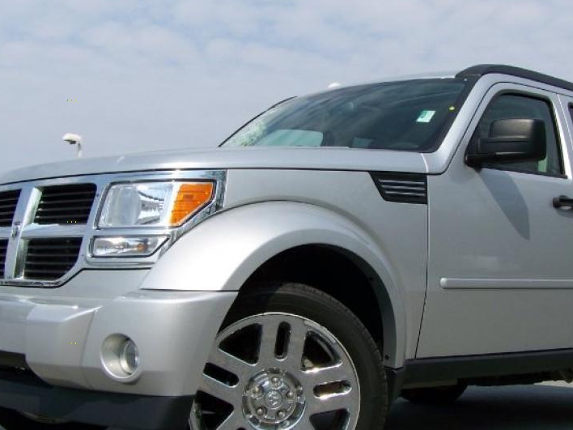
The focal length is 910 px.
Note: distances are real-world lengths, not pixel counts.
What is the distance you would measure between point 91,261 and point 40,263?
342 mm

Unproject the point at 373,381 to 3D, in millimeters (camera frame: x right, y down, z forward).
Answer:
(337, 642, 3486)

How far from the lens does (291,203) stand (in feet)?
11.4

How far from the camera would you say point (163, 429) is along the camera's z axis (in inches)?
118

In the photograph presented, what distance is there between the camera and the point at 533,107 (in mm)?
4886

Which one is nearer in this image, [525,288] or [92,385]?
[92,385]

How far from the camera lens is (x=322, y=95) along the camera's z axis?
17.1ft

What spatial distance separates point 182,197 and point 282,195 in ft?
1.32

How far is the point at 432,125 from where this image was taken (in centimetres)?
427

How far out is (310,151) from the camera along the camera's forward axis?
3.68m

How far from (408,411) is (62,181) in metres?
3.54

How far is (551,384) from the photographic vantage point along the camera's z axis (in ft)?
27.1

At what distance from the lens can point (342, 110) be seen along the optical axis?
4785 mm

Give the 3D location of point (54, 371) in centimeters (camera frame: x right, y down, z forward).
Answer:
(-80, 54, 314)

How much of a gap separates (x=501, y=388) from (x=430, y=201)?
14.4 feet

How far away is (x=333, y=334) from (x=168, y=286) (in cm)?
70

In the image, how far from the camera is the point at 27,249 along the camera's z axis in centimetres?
360

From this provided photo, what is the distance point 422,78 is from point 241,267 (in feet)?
6.75

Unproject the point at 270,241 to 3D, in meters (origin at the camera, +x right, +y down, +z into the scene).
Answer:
(-0.06, 0.10, 3.24)

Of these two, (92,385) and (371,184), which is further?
(371,184)
